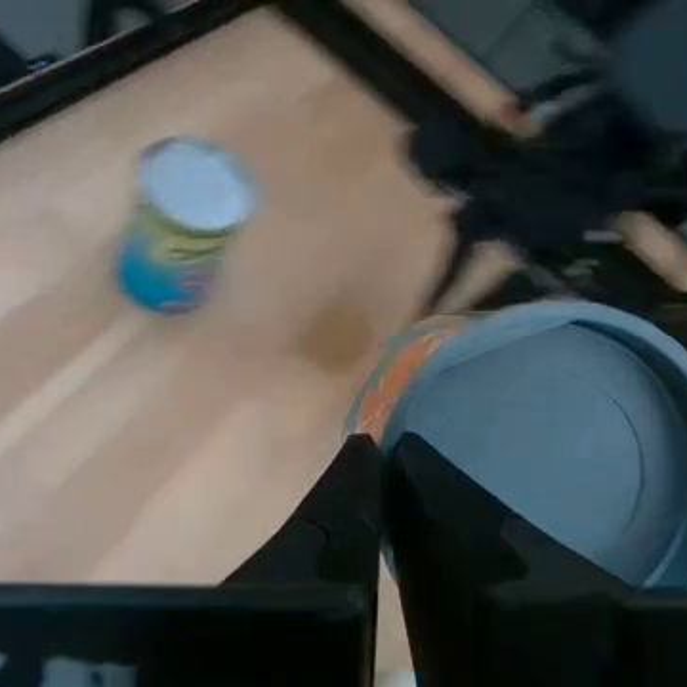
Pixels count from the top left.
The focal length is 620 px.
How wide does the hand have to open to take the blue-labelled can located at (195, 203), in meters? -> 0.057 m
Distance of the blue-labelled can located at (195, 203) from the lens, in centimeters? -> 34.4 cm
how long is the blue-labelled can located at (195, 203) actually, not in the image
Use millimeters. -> 109 mm
